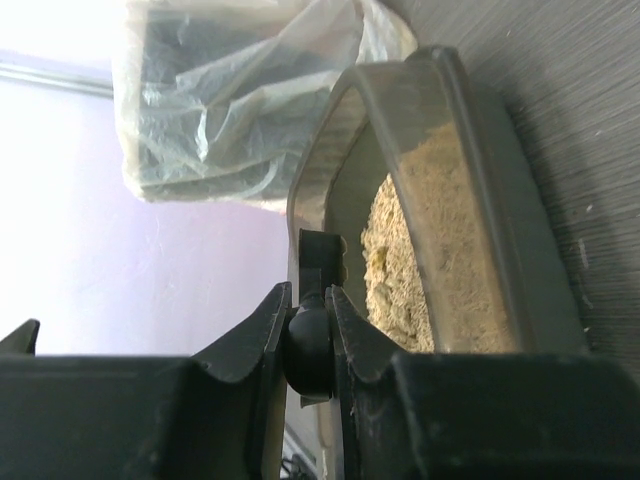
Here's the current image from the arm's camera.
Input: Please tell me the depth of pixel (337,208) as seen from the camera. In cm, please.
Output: 45.1
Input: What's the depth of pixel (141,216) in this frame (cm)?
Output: 88.4
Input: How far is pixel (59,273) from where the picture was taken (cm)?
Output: 81.9
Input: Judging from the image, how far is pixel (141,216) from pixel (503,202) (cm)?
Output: 84.2
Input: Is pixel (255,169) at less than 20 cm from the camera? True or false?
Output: False.
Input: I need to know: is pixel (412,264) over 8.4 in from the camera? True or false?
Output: True.
